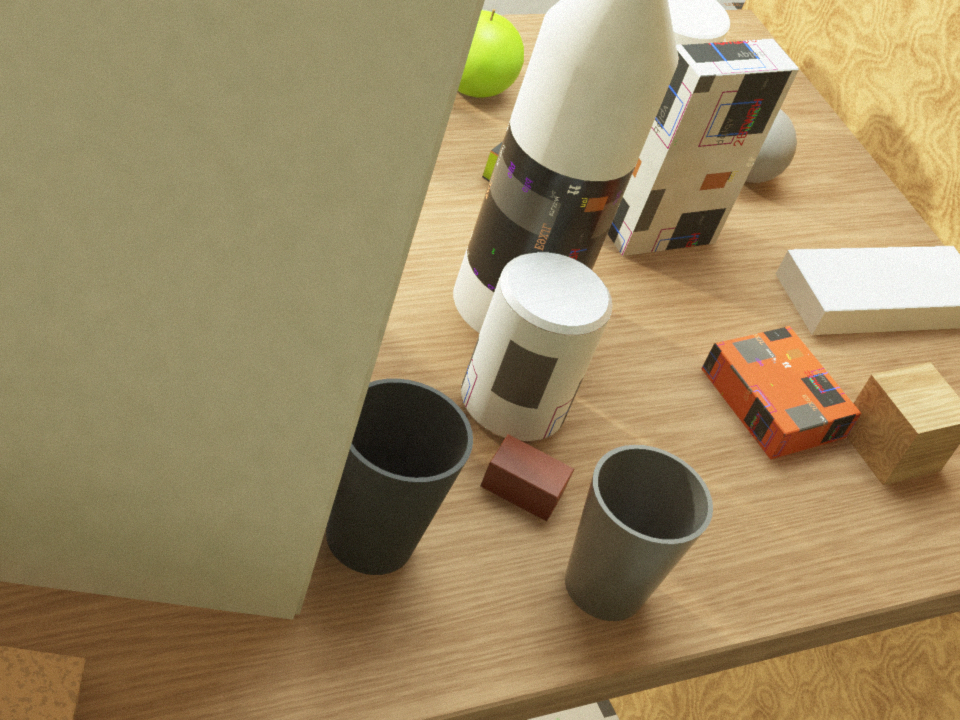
(1) Could you figure out which of the cup at pixel (646, 505) and the box at pixel (702, 144) is farther away?
Solution: The box
(2) how far is the box at pixel (702, 144) from the can at pixel (535, 346) in real life
Report lengths in centimeters. Roughly is fine.
Solution: Approx. 26 cm
(3) Where along the depth axis is the surface at (148, 453), counting from the camera? Report lengths in centimeters. Roughly is fine.
Solution: Approx. 79 cm
(4) What is the Euclidean distance between the surface at (751, 90) and the cup at pixel (646, 505)? Report lengths in centimeters. Roughly is fine.
Solution: Approx. 34 cm
(5) At what distance from the camera does the can at pixel (535, 346) appear? Report lengths in centimeters. Roughly is fine.
Solution: Approx. 97 cm
